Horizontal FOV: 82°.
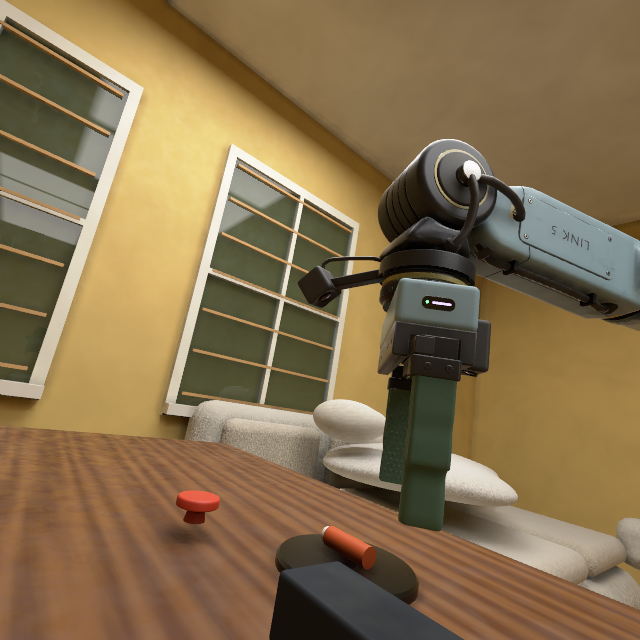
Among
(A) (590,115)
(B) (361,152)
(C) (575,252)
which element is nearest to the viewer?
(C) (575,252)

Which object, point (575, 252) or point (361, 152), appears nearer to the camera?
point (575, 252)

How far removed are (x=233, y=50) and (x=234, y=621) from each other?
8.969ft

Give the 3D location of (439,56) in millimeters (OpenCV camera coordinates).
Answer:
(671, -1479, 2065)

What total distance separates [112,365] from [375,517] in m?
1.432

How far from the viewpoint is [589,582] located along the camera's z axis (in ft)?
5.730

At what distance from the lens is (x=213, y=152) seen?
83.95 inches

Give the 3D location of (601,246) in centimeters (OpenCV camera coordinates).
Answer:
(23.1, -6.0, 30.2)

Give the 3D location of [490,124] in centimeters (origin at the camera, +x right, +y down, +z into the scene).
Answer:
(113.8, -130.5, 245.6)

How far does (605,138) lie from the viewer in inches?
95.04

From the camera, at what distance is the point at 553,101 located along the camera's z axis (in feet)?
7.277

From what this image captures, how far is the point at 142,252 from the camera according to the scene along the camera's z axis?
184.1 centimetres

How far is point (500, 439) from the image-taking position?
352.5 centimetres

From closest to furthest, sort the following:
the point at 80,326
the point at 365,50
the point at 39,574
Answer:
the point at 39,574 → the point at 80,326 → the point at 365,50

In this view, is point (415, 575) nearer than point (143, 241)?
Yes

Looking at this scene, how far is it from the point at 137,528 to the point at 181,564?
13.0cm

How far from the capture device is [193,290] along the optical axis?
196.2 centimetres

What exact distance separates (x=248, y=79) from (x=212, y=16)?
35.5cm

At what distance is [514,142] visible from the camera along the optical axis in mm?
2571

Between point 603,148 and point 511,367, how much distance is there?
1989 mm

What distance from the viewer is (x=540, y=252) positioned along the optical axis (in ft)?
0.924

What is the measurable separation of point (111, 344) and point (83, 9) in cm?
160.2

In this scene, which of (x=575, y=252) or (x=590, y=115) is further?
(x=590, y=115)
